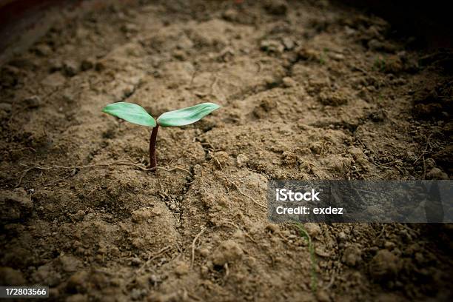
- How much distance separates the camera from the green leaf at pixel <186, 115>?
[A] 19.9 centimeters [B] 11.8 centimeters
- A
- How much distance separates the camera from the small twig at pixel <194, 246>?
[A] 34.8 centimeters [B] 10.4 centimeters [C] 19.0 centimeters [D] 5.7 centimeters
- C
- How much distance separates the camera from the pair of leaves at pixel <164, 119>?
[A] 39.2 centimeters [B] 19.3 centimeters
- B
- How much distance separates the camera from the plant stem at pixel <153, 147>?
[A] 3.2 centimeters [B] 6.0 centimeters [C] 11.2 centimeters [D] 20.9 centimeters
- D
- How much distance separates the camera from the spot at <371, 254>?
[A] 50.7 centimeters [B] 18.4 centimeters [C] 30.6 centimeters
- B
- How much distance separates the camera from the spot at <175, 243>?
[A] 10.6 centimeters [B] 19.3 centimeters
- B
